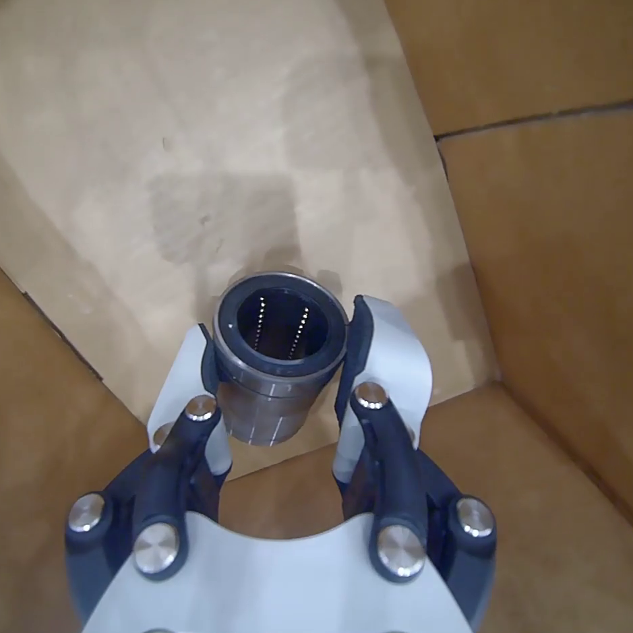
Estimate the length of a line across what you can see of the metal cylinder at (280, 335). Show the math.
Physical size ~ 7.0 cm
Edge pixels: (280, 272), (280, 442)
Apparent size = 442 - 272 = 170 px
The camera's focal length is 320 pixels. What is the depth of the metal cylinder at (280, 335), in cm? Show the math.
Distance = focal length * physical size / apparent size = 320 * 7.0 / 170 = 13.2 cm
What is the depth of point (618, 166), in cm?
6.4
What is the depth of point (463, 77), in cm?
10.0
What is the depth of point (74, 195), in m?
0.148
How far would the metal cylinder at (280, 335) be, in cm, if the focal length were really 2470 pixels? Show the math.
Distance = focal length * physical size / apparent size = 2470 * 7.0 / 170 = 101.7 cm
